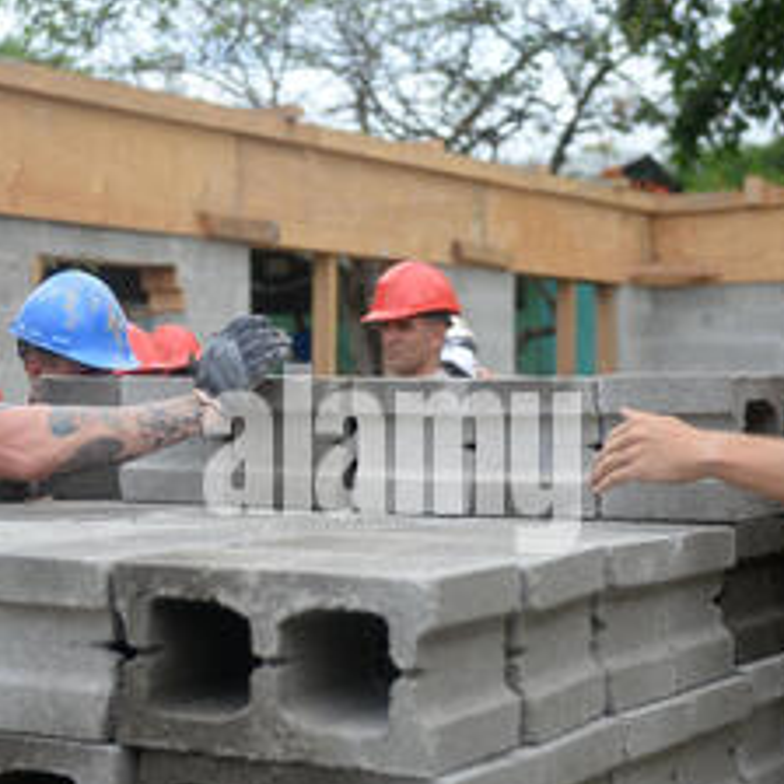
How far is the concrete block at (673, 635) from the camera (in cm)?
299.0
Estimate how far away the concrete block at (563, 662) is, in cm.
264.5
